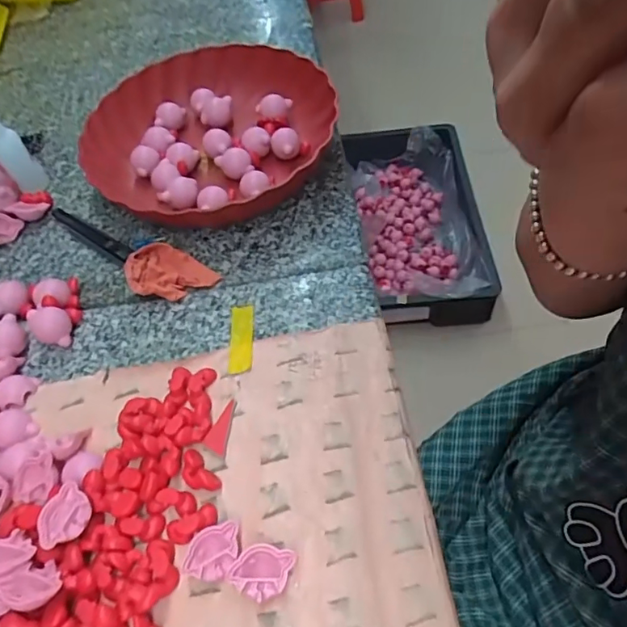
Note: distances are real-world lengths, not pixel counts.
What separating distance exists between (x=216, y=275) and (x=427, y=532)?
262 millimetres

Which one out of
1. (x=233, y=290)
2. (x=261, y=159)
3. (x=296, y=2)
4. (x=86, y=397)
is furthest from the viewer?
(x=296, y=2)

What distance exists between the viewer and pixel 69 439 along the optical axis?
0.344 meters

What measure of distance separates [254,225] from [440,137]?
114.9 cm

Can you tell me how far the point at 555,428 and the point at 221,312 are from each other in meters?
0.260

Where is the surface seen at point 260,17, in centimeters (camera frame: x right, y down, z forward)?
(-7.4, -41.1, 71.6)

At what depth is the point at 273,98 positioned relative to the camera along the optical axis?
54.0cm

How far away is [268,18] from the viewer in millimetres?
700

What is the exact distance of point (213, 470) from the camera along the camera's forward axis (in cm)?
33.7

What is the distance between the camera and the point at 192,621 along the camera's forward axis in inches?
11.42

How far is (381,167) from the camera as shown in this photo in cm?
154.7

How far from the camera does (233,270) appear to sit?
451 millimetres

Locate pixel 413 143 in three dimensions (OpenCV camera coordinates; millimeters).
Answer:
(290, -495, 1499)

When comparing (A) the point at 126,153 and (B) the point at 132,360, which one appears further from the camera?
(A) the point at 126,153

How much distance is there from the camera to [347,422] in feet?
1.144

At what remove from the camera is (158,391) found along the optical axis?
37.5 centimetres

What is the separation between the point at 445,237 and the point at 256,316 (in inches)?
41.73

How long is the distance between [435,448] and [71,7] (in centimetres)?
86.7

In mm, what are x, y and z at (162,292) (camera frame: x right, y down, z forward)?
(-123, -18, 422)

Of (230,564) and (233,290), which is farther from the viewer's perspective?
(233,290)

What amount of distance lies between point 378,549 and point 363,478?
4.2cm

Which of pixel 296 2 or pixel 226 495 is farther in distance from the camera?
pixel 296 2

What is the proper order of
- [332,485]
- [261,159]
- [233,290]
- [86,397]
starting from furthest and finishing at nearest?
[261,159]
[233,290]
[86,397]
[332,485]
